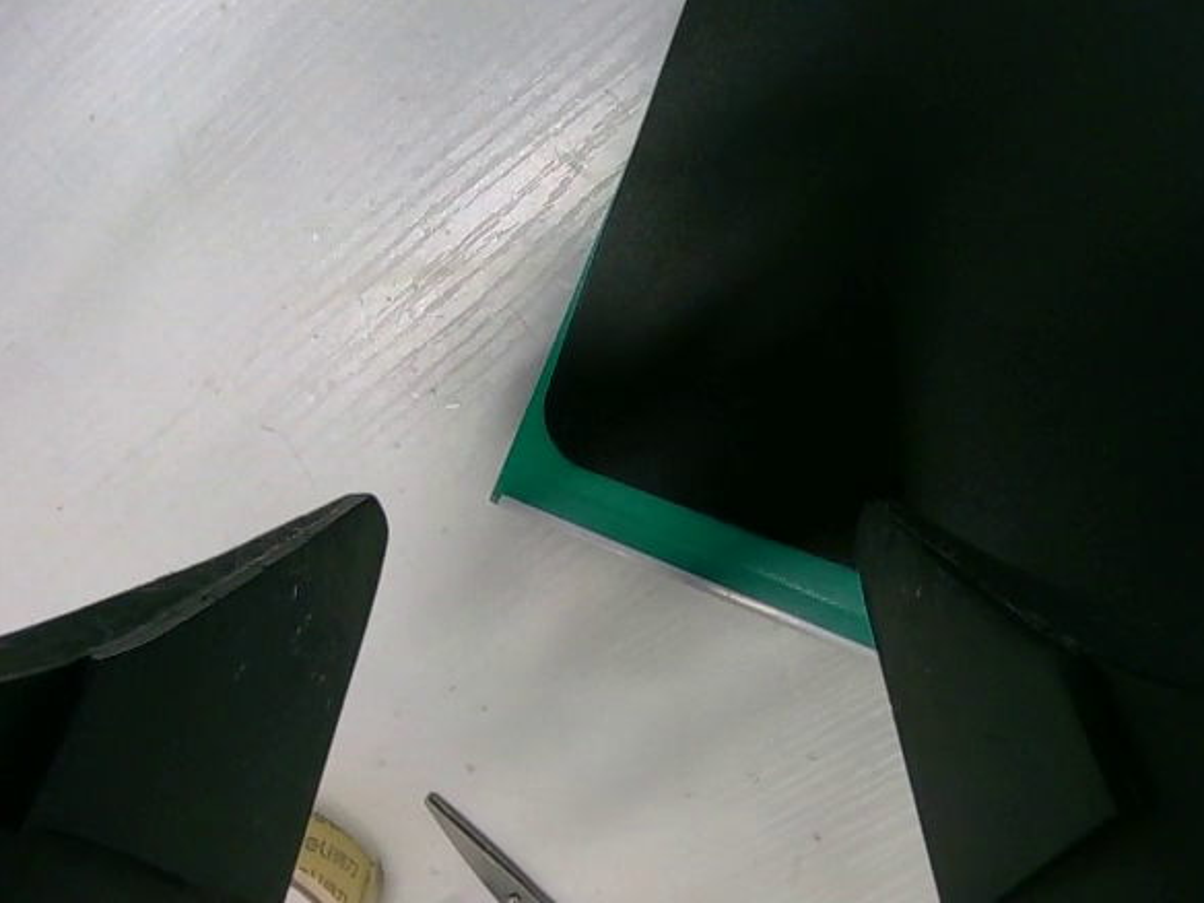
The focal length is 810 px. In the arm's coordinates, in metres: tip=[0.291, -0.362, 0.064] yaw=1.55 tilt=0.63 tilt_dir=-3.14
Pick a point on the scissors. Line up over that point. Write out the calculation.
Scissors: pixel (499, 873)
Going straight down, the gripper lands at: (628, 458)
Error right in the image ≈ -0.038 m
Error up in the image ≈ -0.130 m
Image right, in the arm's axes = (cos(yaw), sin(yaw)) = (cos(1.55), sin(1.55)) = (0.021, 1.000)
Image up, in the arm's axes = (-sin(yaw), cos(yaw)) = (-1.000, 0.021)
Move = error right · image right + error up · image up = -0.038 · (0.021, 1.000) + (-0.130) · (-1.000, 0.021) = (0.129, -0.041) m
Target = tip + move = (0.291, -0.362) + (0.129, -0.041) = (0.420, -0.403) m
Distance to move = √(0.129² + (-0.041)²) = 0.135 m
Already lined up (within 0.02 m)? 0.135 ≥ 0.02, so no
